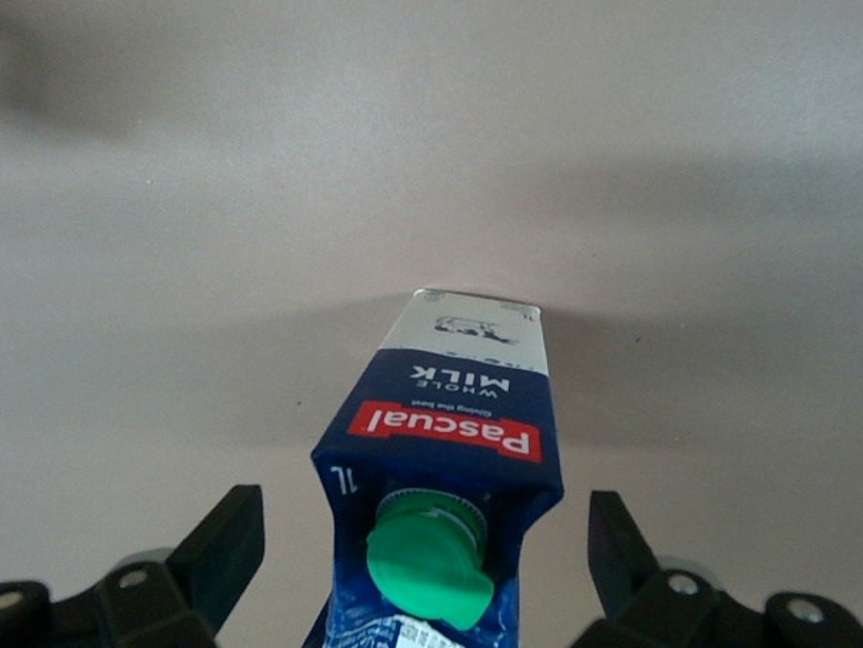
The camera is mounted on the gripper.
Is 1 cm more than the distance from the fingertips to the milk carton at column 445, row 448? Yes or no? No.
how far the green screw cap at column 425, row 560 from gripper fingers 19 mm.
